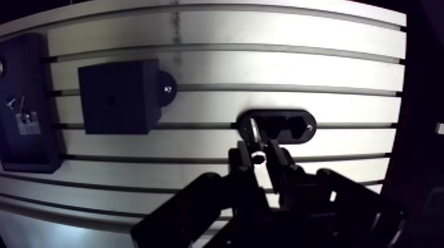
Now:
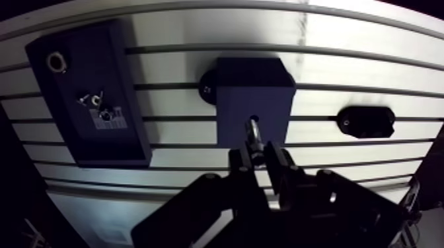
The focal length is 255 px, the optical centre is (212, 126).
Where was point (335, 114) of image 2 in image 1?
[234, 120]
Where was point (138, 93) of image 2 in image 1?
[49, 100]
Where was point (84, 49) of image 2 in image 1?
[16, 59]
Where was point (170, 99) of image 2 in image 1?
[72, 105]
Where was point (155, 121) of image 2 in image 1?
[62, 129]
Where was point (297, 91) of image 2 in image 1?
[179, 93]
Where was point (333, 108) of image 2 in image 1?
[228, 112]
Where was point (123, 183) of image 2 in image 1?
[43, 199]
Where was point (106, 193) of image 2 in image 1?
[31, 211]
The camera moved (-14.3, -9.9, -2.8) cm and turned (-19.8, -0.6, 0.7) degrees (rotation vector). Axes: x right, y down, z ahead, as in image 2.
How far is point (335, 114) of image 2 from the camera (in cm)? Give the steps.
Same point in image 1: (234, 120)
Lens distortion: too large to triangulate
Depth by eye ≈ 32.8 cm
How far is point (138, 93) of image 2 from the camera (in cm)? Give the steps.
Same point in image 1: (49, 100)
Lens distortion: too large to triangulate
Depth by eye ≈ 31.6 cm
